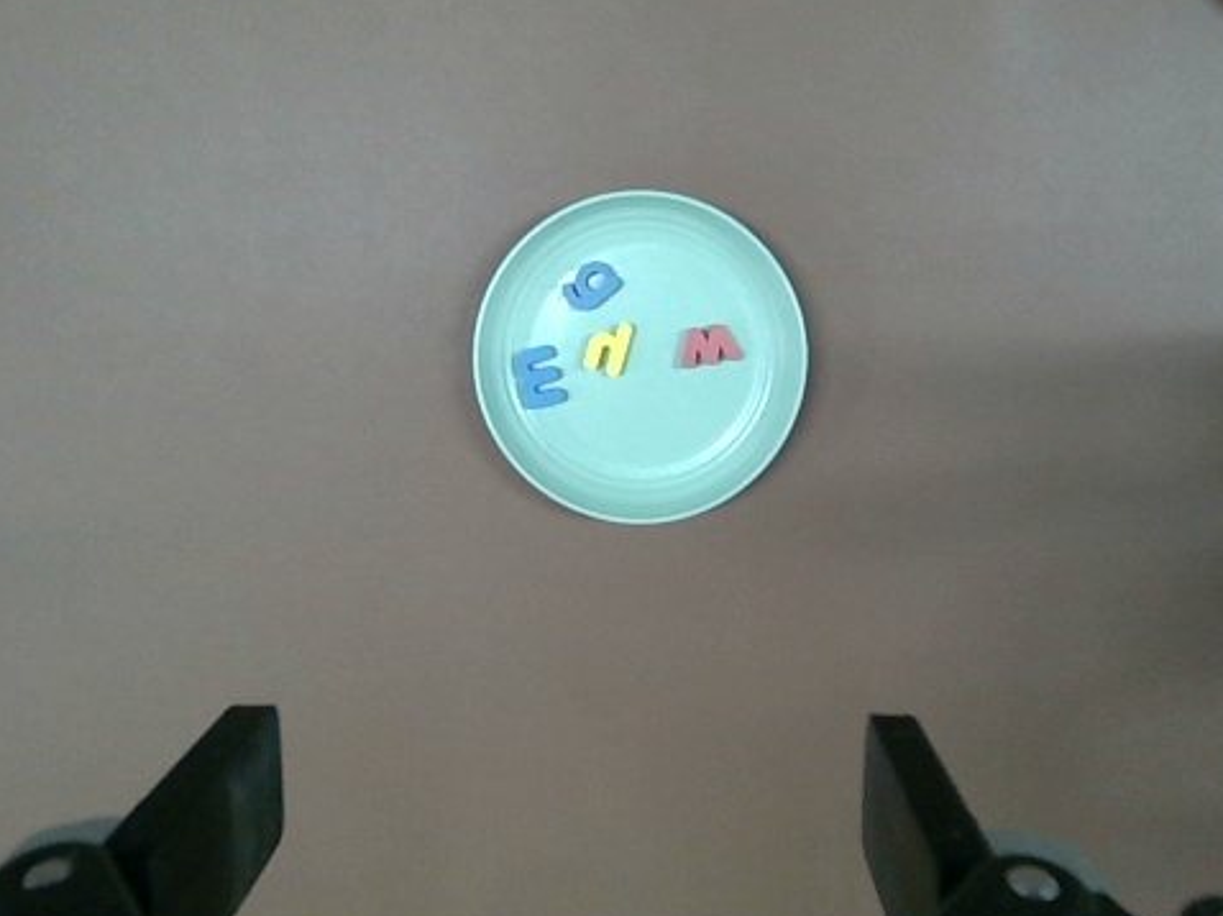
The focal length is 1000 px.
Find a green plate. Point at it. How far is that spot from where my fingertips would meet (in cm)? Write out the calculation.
Where the fingertips would meet: pixel (575, 764), depth ≈ 16.4 cm
Green plate: pixel (661, 441), depth ≈ 62.1 cm
Ahead = object depth - fingertip depth = 62.1 - 16.4 = 45.7 cm
Right of the fingertips ≈ 2.5 cm
Down from the fingertips ≈ -3.0 cm
Distance = sqrt(ahead^2 + right^2 + down^2) = sqrt(45.7^2 + 2.5^2 + (-3.0)^2) = 45.9 cm
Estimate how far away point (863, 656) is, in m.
0.645
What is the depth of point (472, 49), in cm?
60.0
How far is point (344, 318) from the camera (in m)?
0.619
